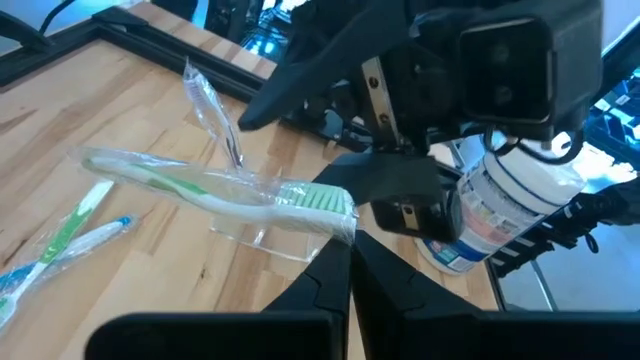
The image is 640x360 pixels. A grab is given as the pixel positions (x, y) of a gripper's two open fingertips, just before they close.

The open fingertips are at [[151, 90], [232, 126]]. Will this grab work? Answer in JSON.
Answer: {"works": false, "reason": "slips"}

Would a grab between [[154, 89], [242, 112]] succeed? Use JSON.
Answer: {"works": true}

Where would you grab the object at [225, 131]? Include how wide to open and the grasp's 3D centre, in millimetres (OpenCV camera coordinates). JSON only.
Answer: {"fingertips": [[195, 124], [222, 92]], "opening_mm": 59, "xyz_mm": [-99, -67, 285]}

